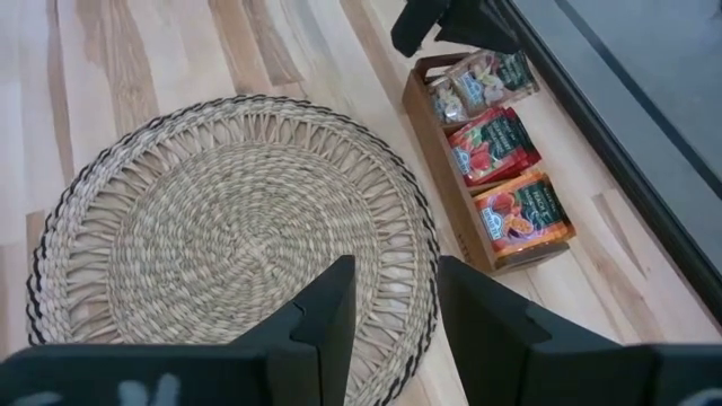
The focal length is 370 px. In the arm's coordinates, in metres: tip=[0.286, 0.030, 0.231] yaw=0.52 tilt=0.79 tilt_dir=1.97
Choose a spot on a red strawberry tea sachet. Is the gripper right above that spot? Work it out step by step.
Red strawberry tea sachet: at (494, 152)
Spot straight below the gripper: (342, 335)
Gap right in the picture ≈ 0.143 m
Gap up in the picture ≈ 0.168 m
Picture right, in the arm's axes = (cos(yaw), sin(yaw)) = (cos(0.52), sin(0.52)) = (0.868, 0.497)
Picture up, in the arm's axes = (-sin(yaw), cos(yaw)) = (-0.497, 0.868)
Move = gap right × picture right + gap up × picture up = 0.143 × (0.868, 0.497) + 0.168 × (-0.497, 0.868) = (0.041, 0.217) m
Target = tip + move = (0.286, 0.030) + (0.041, 0.217) = (0.327, 0.247) m
Distance to move = √(0.041² + 0.217²) = 0.221 m
Lined up (within 0.02 m)? 0.221 ≥ 0.02, so no
